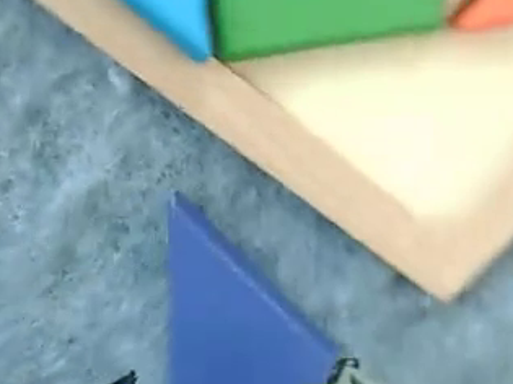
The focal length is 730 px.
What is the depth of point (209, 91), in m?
0.122
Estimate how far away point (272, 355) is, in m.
0.144
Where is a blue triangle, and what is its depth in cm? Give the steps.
Pixel: (249, 357)
Edge pixels: (170, 341), (328, 341)
Span in the image = 328 - 170 = 158 px
True span ~ 3.1 cm
Depth = focal length * true span / span in the image = 730 * 3.1 / 158 = 14.3 cm
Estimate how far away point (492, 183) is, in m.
0.130
